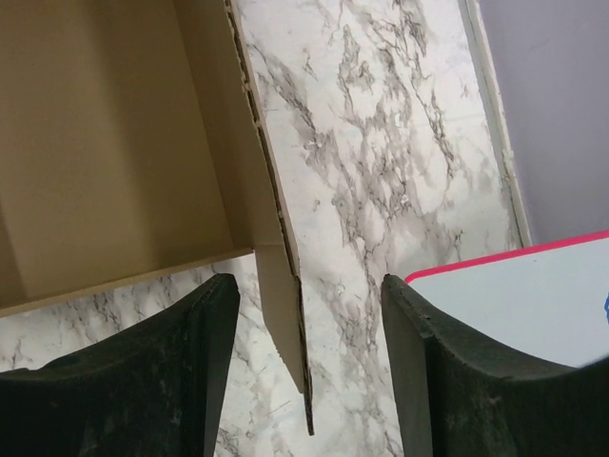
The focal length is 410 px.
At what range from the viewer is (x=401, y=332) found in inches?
4.04

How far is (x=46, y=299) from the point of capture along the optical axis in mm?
308

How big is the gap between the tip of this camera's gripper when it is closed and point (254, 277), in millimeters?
233

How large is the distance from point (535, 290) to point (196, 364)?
1.111 ft

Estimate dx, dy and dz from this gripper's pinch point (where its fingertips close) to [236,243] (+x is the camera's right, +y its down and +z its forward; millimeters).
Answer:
(-61, -7, 217)

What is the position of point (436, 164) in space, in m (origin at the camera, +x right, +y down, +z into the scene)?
(0.149, -0.072, 0.460)

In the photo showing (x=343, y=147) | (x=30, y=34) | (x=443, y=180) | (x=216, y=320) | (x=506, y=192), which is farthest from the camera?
(x=506, y=192)

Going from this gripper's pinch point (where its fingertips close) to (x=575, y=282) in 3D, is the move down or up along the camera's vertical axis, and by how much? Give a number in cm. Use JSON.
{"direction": "down", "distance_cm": 2.5}

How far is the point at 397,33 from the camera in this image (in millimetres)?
454

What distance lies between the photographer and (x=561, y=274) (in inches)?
13.32

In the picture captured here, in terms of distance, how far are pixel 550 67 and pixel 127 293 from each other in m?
0.488

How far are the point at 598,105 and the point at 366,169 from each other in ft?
0.810

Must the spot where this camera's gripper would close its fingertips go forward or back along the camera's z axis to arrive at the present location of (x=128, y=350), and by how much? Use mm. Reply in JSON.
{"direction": "back", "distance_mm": 68}

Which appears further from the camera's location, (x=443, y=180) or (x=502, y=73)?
(x=502, y=73)

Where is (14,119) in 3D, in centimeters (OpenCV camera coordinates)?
(-21.9, -8.3, 32.0)

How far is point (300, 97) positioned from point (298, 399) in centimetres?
28.8

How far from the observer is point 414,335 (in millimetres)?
88

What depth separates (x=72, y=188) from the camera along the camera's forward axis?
33.0 cm

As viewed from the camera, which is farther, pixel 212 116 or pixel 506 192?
pixel 506 192

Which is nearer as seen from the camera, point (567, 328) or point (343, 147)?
point (567, 328)

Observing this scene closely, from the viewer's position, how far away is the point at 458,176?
470 mm

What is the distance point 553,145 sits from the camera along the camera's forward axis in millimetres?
463

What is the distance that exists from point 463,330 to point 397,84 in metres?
0.408

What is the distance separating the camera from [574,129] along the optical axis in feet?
1.431

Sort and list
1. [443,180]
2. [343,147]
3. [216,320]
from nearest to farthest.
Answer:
[216,320] → [343,147] → [443,180]

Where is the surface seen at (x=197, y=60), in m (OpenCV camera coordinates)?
(-0.089, -0.139, 0.347)

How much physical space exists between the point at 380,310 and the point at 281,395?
0.417ft
